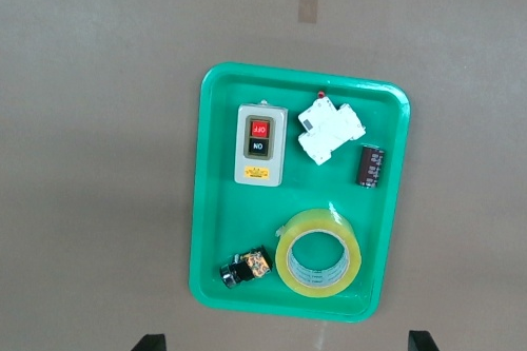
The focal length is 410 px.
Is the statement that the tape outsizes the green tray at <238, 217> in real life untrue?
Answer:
yes
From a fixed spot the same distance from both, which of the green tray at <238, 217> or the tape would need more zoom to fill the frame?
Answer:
the tape
